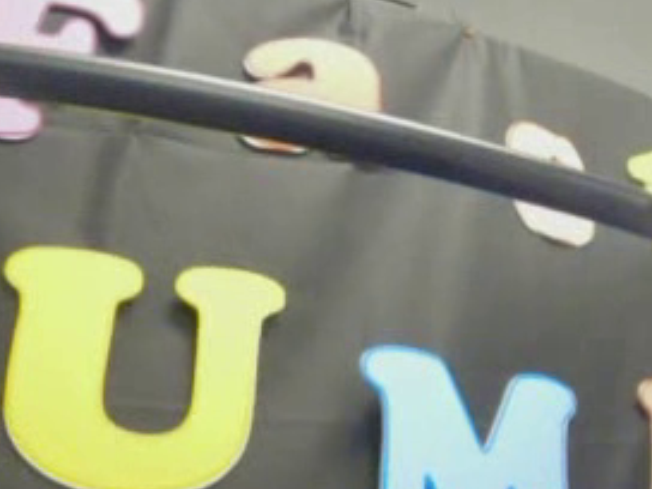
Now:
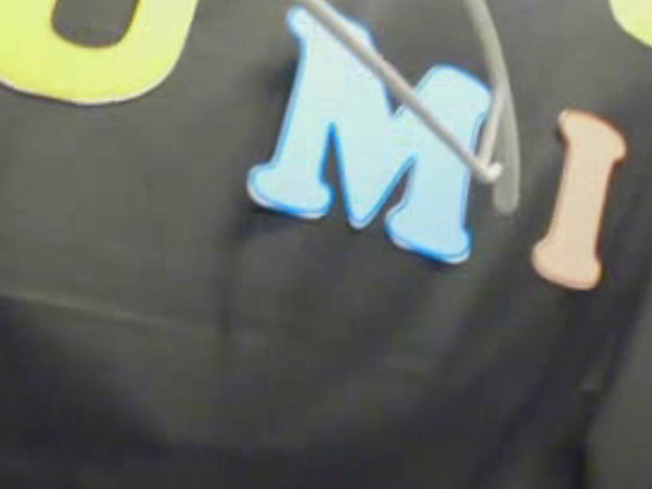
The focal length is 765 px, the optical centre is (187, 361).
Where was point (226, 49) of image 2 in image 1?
[299, 411]
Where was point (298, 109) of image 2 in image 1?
[391, 471]
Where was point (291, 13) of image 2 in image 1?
[362, 358]
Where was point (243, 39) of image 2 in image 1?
[315, 396]
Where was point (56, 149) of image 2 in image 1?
out of view
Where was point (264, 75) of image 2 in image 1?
[346, 435]
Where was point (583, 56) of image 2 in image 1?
[639, 303]
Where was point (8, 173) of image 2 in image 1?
out of view
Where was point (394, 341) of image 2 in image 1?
out of view
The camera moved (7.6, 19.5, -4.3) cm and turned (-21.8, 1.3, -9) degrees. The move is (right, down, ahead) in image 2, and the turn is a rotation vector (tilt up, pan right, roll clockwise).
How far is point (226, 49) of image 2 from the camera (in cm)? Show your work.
Same point in image 1: (299, 411)
Lens distortion: too large to triangulate
Estimated depth: about 89.2 cm
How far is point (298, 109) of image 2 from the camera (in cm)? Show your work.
Same point in image 1: (391, 471)
Lens distortion: too large to triangulate
Estimated depth: about 90.1 cm
